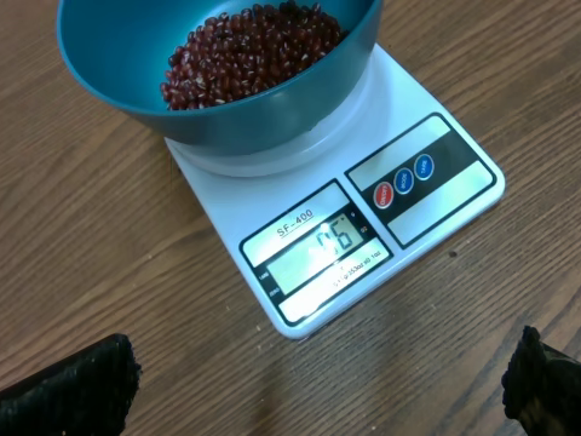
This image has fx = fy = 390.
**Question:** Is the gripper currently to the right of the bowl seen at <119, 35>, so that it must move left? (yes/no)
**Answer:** Yes.

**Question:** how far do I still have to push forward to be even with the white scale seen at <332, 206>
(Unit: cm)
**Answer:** I'd say 13.3 centimetres.

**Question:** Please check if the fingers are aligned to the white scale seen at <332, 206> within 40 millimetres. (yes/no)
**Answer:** Yes.

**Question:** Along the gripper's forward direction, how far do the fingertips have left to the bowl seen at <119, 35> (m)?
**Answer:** Around 0.178 metres to go.

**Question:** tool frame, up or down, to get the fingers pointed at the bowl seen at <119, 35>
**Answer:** The gripper should go up.

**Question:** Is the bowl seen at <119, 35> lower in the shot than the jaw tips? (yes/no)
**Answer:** No.

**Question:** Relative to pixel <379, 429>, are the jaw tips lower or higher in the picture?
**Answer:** In the picture, the jaw tips appear higher than pixel <379, 429>.

